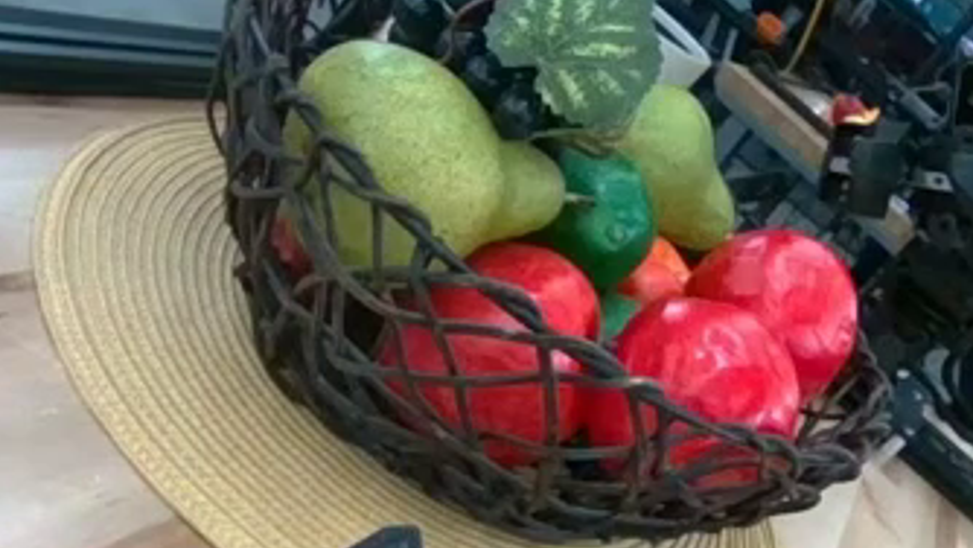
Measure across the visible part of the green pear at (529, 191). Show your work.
Real size ≈ 2.8 cm
Edges: (523, 233), (536, 150)
Size in the image = √((536 - 523)² + (233 - 150)²) = 84 px
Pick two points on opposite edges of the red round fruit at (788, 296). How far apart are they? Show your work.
Real size ≈ 7.5 cm
Edges: (726, 242), (851, 352)
Size in the image = √((851 - 726)² + (352 - 242)²) = 167 px
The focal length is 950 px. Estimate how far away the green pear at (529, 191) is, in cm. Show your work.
Depth = focal length · real size / size in the image = 950 · 2.8 / 84 = 31.7 cm
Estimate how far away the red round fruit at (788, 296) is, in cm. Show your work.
Depth = focal length · real size / size in the image = 950 · 7.5 / 167 = 42.7 cm
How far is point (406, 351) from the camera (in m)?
0.302
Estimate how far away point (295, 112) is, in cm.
27.6
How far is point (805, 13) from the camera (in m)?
4.552
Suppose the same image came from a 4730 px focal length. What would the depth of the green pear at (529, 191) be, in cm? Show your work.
Depth = focal length · real size / size in the image = 4730 · 2.8 / 84 = 157.7 cm
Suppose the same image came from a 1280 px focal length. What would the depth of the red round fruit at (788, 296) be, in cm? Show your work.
Depth = focal length · real size / size in the image = 1280 · 7.5 / 167 = 57.5 cm
